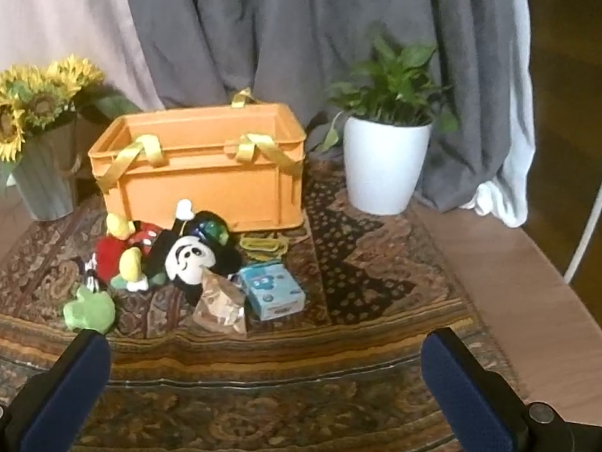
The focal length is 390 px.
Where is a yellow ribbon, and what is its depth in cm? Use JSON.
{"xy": [144, 144], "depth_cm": 46.7}
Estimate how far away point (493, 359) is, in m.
0.343
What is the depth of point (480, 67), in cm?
48.4
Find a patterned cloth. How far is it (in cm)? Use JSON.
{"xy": [300, 436], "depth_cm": 29.4}
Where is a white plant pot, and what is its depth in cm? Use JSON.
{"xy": [383, 158], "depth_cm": 54.5}
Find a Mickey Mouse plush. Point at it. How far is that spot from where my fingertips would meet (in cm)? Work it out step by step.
Where the fingertips would meet: pixel (269, 325), depth ≈ 12.9 cm
Mickey Mouse plush: pixel (199, 242), depth ≈ 45.2 cm
Ahead = object depth − fingertip depth = 45.2 − 12.9 = 32.3 cm
Right of the fingertips ≈ -8.0 cm
Down from the fingertips ≈ -0.9 cm
Total distance = √(ahead² + right² + down²) = √(32.3² + (-8.0)² + (-0.9)²) = 33.3 cm
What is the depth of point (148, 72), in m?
0.709
